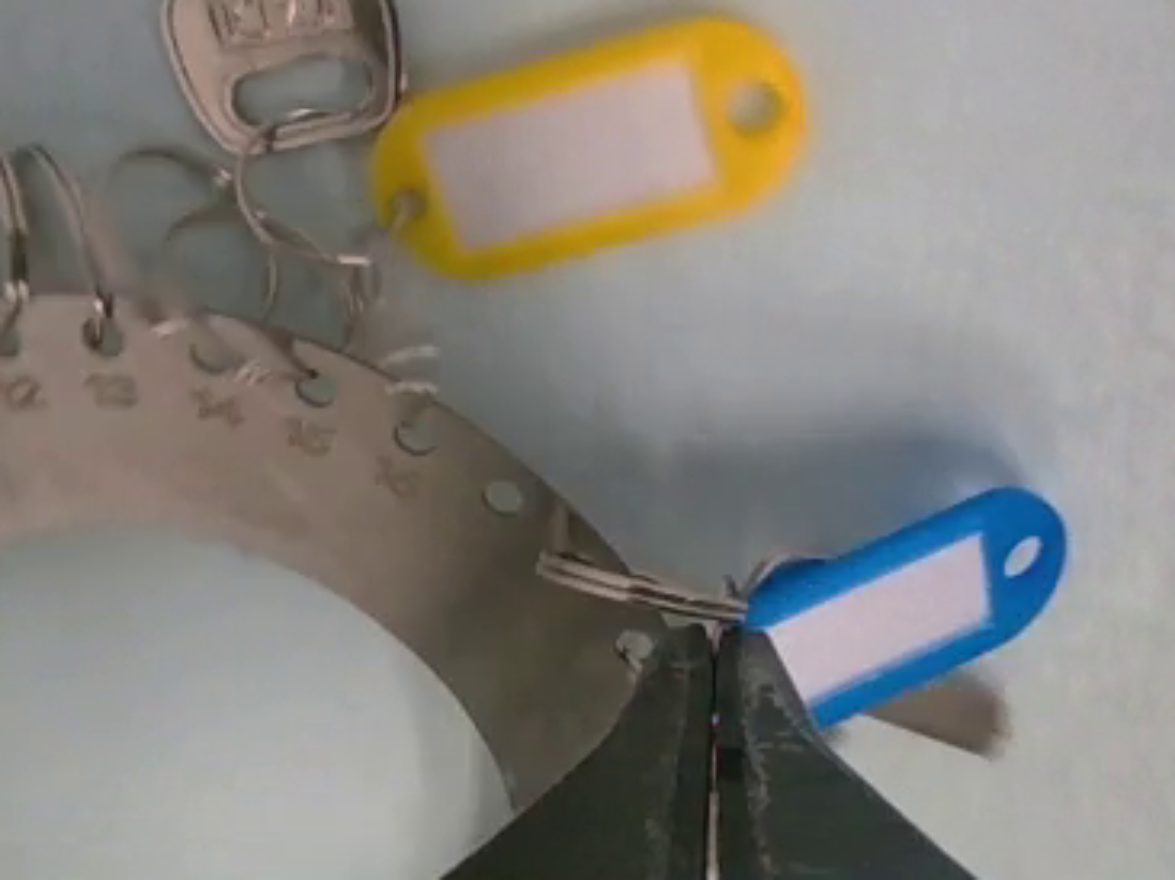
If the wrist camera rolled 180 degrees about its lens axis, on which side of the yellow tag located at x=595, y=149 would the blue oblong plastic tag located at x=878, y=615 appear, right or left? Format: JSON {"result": "left"}
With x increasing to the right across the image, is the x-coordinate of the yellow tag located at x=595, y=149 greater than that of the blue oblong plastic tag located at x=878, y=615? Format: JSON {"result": "no"}
